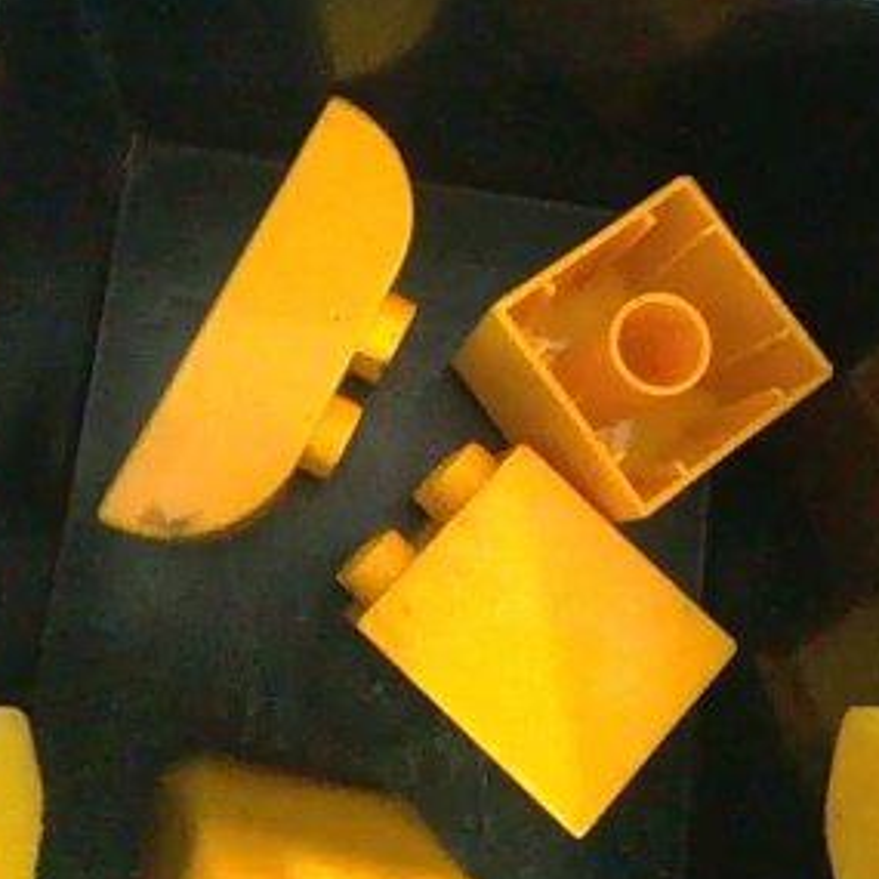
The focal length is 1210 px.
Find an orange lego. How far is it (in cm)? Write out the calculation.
Location: (528, 615)
Edges: (432, 527), (659, 744)
Size in pixels = sqrt((659 - 432)^2 + (744 - 527)^2) = 314 px
True size: about 3.9 cm
Distance from the camera = focal length * true size / size in pixels = 1210 * 3.9 / 314 = 15.0 cm
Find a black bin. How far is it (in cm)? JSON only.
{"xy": [115, 44], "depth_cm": 15.7}
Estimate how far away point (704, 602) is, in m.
0.185
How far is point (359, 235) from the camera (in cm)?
16.0
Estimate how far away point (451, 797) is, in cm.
17.7
